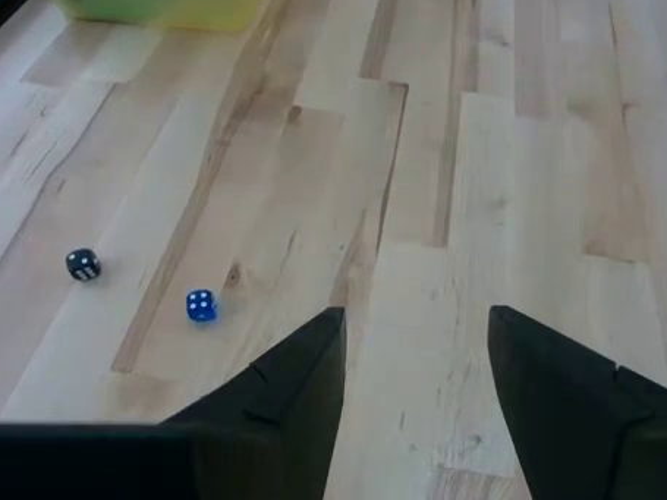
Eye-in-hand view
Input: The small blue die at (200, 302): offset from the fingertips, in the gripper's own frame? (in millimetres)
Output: 109 millimetres to the left, 67 millimetres down and 139 millimetres forward
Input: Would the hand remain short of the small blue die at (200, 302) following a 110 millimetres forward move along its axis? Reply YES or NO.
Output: YES
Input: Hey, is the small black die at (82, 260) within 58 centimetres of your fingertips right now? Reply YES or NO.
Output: YES
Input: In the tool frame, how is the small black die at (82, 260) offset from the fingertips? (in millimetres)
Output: 182 millimetres to the left, 49 millimetres down and 157 millimetres forward
